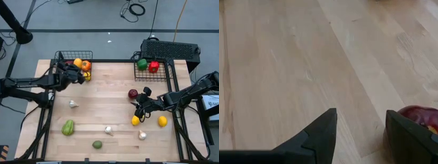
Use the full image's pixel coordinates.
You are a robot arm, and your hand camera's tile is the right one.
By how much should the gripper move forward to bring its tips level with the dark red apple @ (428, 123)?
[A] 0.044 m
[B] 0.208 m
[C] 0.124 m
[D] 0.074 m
A
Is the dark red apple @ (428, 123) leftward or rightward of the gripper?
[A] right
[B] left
A
